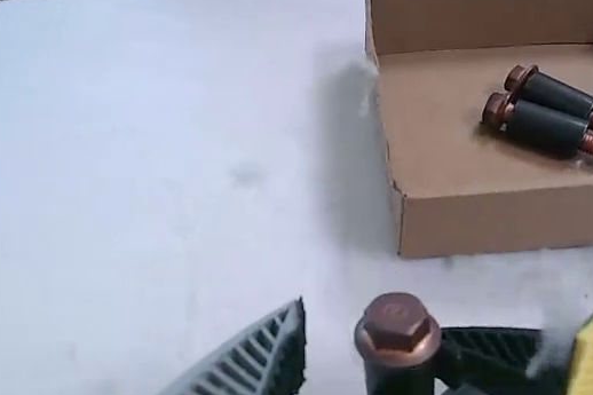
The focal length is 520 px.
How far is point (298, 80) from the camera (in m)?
0.285
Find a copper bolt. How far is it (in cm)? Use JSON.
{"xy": [397, 334], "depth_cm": 11.5}
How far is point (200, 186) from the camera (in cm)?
24.3
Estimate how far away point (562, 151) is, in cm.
23.5
